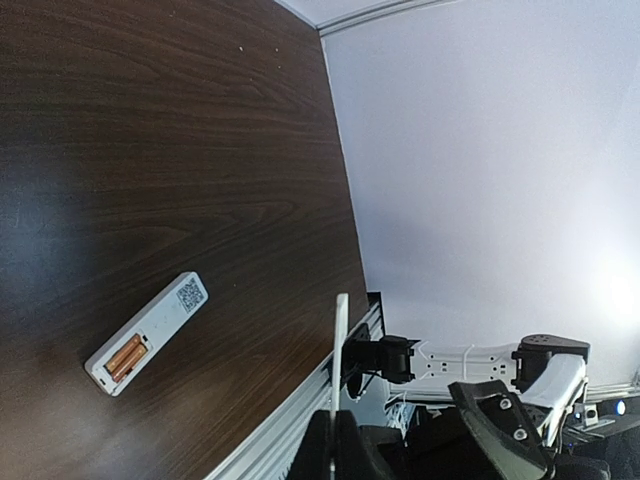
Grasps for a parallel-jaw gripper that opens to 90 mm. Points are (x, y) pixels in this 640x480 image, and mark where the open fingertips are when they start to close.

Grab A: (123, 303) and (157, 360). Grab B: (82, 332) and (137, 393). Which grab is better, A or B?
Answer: A

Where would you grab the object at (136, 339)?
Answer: [[125, 292], [169, 355]]

